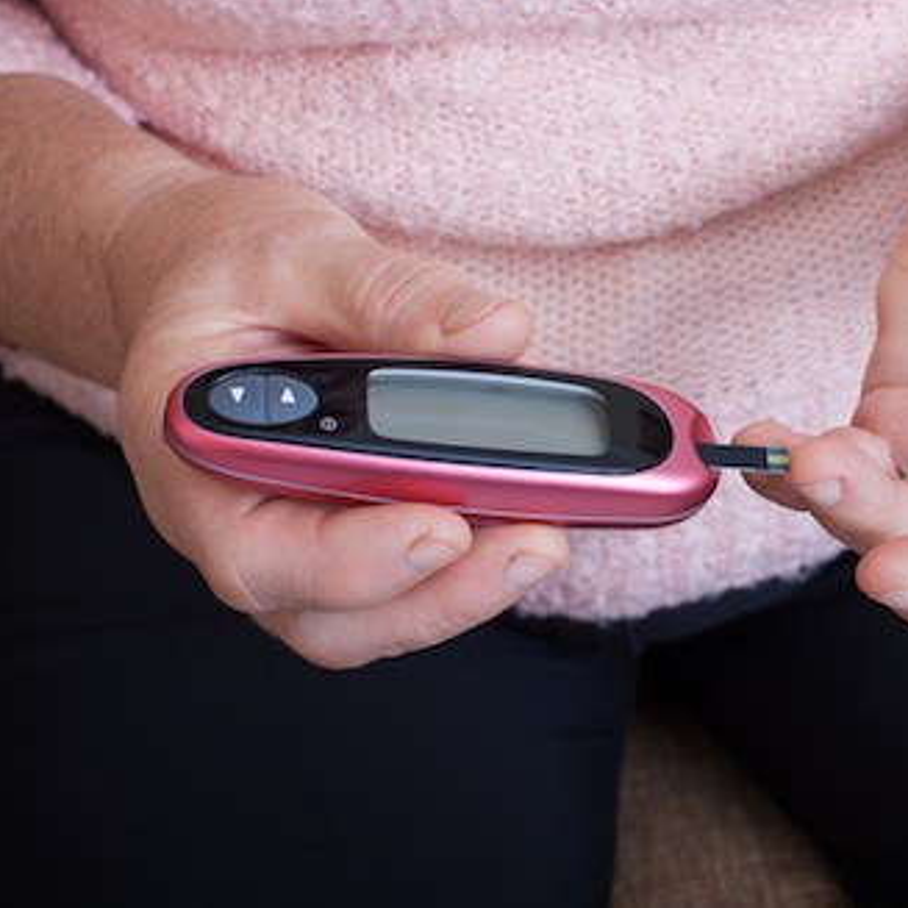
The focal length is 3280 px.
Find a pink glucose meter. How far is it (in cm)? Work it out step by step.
Position in the image: (454, 440)
Edges: (170, 412), (787, 462)
Span in pixels = sqrt((787 - 170)^2 + (462 - 412)^2) = 619 px
Physical span ≈ 12.0 cm
Distance = focal length * physical span / span in pixels = 3280 * 12.0 / 619 = 63.6 cm
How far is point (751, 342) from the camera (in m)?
0.775
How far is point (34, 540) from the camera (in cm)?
78.4
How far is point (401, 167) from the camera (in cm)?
75.2
